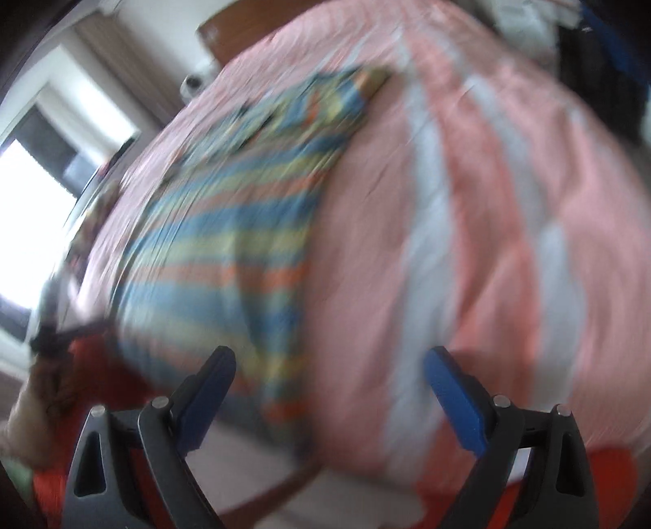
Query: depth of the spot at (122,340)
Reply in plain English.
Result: In this image, the depth of the spot at (122,340) is roughly 23.7 cm.
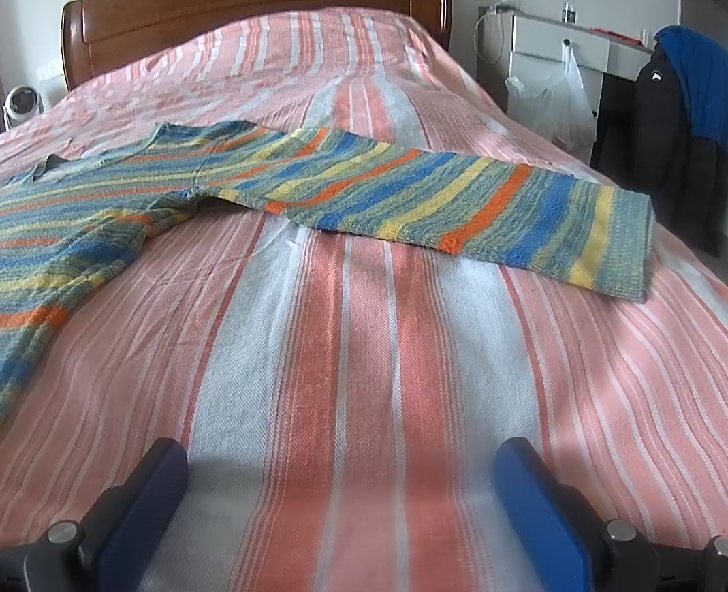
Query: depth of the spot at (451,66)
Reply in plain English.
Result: In this image, the depth of the spot at (451,66) is roughly 114.5 cm.
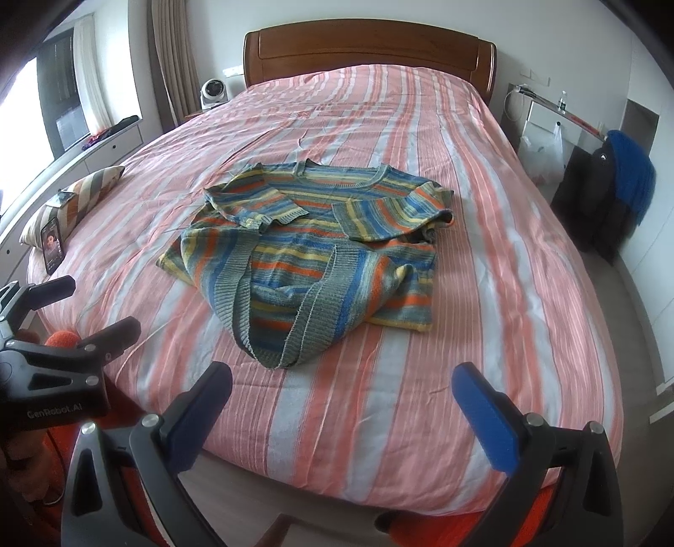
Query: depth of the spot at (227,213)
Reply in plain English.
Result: In this image, the depth of the spot at (227,213) is roughly 35.8 cm.
